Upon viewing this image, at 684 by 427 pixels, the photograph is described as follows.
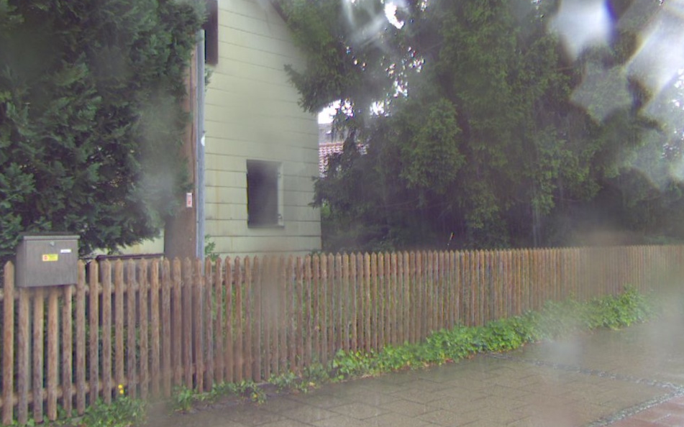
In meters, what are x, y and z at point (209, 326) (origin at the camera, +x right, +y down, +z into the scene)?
(-1.24, 1.02, 6.60)

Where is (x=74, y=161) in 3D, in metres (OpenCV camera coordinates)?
(-1.82, -0.34, 4.69)

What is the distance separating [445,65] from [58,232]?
6.31m

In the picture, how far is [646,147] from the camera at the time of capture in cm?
1234

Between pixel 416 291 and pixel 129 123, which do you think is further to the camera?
pixel 416 291

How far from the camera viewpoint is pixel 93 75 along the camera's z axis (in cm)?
464

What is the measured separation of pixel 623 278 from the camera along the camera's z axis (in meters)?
10.8

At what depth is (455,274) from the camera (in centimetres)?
778

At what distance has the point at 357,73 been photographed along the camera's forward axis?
32.5 ft

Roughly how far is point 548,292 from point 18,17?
7.18 meters

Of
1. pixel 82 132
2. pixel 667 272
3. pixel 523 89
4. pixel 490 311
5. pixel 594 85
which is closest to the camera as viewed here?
pixel 82 132

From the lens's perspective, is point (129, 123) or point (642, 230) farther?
point (642, 230)

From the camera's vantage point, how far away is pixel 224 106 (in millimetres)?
11915

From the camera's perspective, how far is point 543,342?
28.1 ft

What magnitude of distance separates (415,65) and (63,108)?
6680 mm

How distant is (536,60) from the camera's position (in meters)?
9.36

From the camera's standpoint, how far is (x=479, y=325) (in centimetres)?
801

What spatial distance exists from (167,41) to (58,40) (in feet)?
2.83

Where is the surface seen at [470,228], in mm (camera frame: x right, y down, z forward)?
(1980, 222, 11441)

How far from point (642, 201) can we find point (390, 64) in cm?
587

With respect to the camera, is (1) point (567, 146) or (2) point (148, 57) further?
(1) point (567, 146)

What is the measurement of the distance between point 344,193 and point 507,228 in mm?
2576

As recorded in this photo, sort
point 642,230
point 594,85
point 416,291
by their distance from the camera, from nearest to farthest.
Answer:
point 416,291 < point 594,85 < point 642,230
